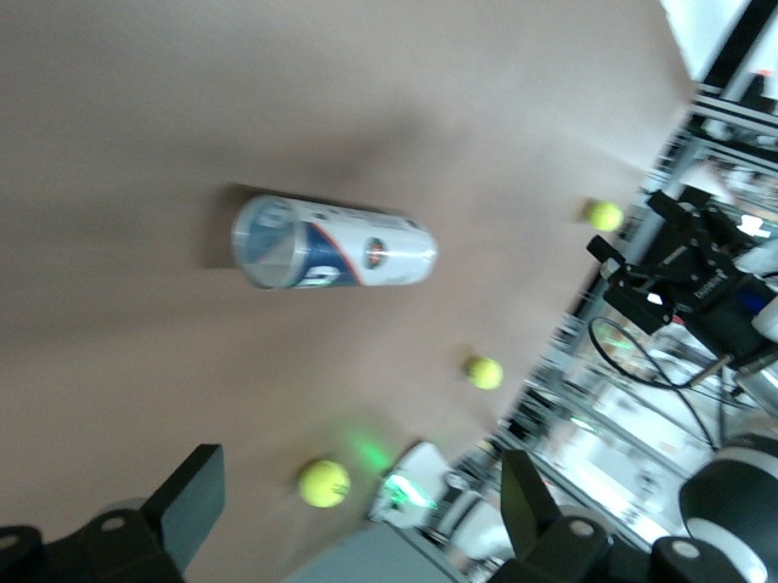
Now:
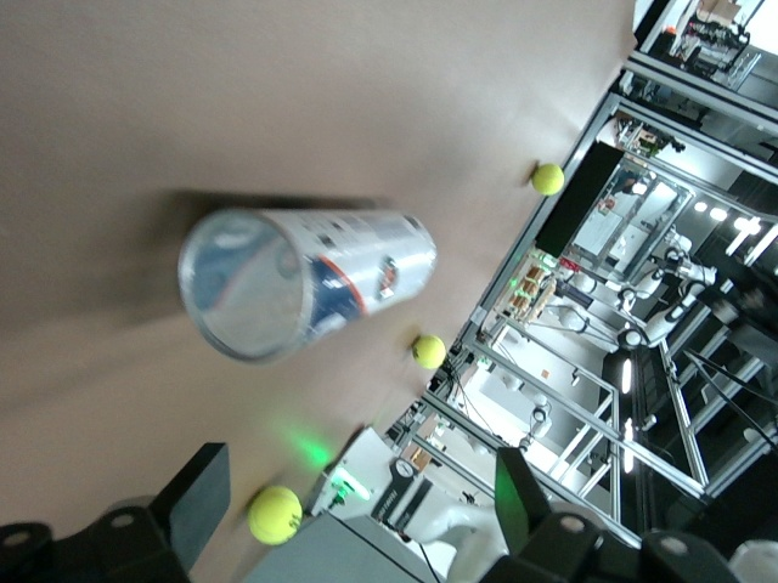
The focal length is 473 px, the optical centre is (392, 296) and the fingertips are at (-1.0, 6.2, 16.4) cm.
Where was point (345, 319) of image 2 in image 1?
[338, 277]
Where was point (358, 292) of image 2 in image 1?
[346, 257]
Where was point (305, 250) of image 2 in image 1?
[301, 219]
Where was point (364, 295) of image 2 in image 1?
[352, 261]
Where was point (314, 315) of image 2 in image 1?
[307, 263]
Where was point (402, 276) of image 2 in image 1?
[394, 259]
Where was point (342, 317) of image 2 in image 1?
[333, 273]
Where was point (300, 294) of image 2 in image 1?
[293, 245]
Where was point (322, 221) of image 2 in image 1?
[324, 207]
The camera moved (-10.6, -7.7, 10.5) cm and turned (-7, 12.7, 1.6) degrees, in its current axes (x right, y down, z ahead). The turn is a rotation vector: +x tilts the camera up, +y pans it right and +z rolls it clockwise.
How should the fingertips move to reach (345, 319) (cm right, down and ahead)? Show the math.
Same point in image 1: (338, 277)
Lens distortion: small
Without the rotation = (338, 277) rotated by (7, -12.7, -1.6) degrees = (224, 219)
Parallax in x = 224 − 345 = -121 px
Pixels from centre = 224 − 392 = -168 px
Depth = (focal length × move right − pixels from centre × move ahead) ÷ parallax = (473 × (-10.6) − (-168) × 10.5) ÷ (-121) = (-5013.8 − (-1764)) ÷ (-121) = -3249.8 ÷ (-121) = 26.9 cm
Right of the camera = (x − centre x) × depth ÷ focal length = (345 − 392) × 26.9 ÷ 473 = -2.7 cm
Down from the camera = (y − centre y) × depth ÷ focal length = (319 − 296) × 26.9 ÷ 473 = 1.3 cm
Offset = (right, down, depth) − fingertips = (-2.7, 1.3, 26.9) − (-1.0, 6.2, 16.4) = (-1.7, -4.9, 10.5) cm
Would closing now pinch that exact spot? no
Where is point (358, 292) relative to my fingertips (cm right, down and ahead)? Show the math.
Same point in image 1: (346, 257)
Lens distortion: small
Without the rotation = (346, 257) rotated by (7, -12.7, -1.6) degrees = (232, 197)
Parallax in x = 232 − 358 = -126 px
Pixels from centre = 232 − 392 = -160 px
Depth = (focal length × move right − pixels from centre × move ahead) ÷ parallax = (473 × (-10.6) − (-160) × 10.5) ÷ (-126) = (-5013.8 − (-1680)) ÷ (-126) = -3333.8 ÷ (-126) = 26.5 cm
Right of the camera = (x − centre x) × depth ÷ focal length = (358 − 392) × 26.5 ÷ 473 = -1.9 cm
Down from the camera = (y − centre y) × depth ÷ focal length = (292 − 296) × 26.5 ÷ 473 = -0.2 cm
Offset = (right, down, depth) − fingertips = (-1.9, -0.2, 26.5) − (-1.0, 6.2, 16.4) = (-0.9, -6.4, 10.1) cm
Would closing now pinch that exact spot? no
